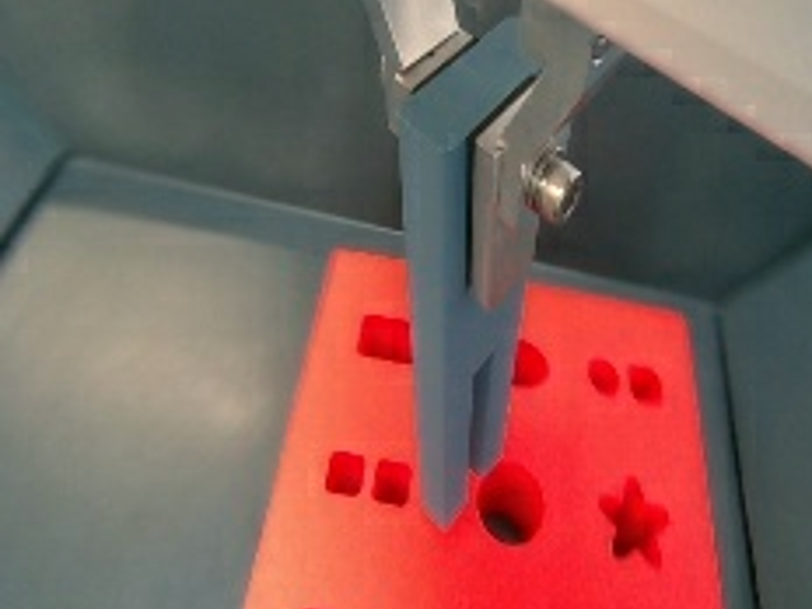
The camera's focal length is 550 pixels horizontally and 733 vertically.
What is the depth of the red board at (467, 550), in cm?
27.4
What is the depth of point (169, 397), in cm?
35.4
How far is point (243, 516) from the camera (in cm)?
32.3
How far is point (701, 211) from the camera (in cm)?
38.4
